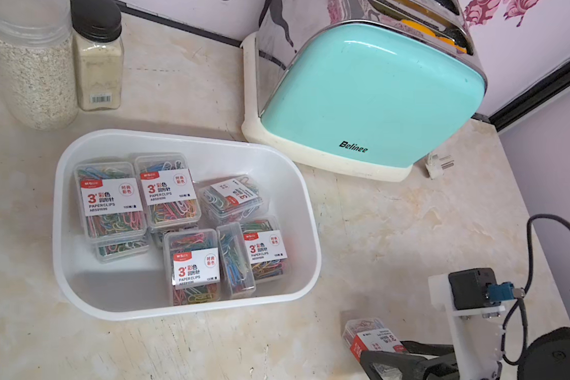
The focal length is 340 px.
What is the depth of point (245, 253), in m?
0.336
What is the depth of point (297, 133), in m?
0.423
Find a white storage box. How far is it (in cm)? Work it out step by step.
Location: (120, 289)
Opposite edges: (52, 232), (310, 202)
Size in pixels = sqrt((310 - 52)**2 + (232 - 202)**2) = 260 px
Physical size ~ 24.6 cm
Depth = focal length * physical size / size in pixels = 340 * 24.6 / 260 = 32.2 cm
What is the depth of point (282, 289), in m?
0.375
